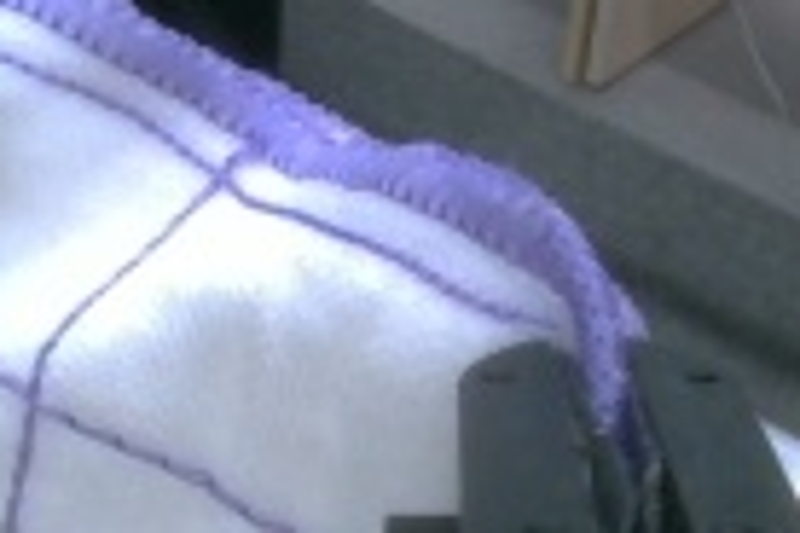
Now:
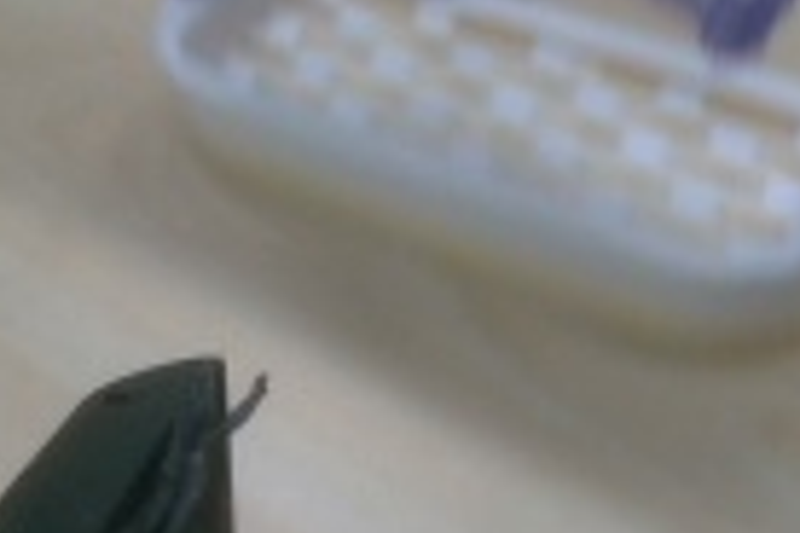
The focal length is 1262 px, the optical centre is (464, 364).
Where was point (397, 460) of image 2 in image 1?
out of view
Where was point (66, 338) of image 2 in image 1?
out of view
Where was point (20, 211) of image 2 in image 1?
out of view
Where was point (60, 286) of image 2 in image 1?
out of view
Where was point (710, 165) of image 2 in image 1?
out of view
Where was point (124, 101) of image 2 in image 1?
out of view
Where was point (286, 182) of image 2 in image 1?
out of view
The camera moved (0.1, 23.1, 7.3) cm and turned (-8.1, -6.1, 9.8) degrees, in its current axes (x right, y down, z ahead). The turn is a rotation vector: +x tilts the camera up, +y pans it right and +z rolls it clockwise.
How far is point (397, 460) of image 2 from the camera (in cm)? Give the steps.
In image 1: out of view, so can't triangulate
Depth by eye ≈ 23.7 cm
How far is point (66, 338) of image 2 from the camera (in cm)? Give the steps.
In image 1: out of view, so can't triangulate
Depth by eye ≈ 26.4 cm
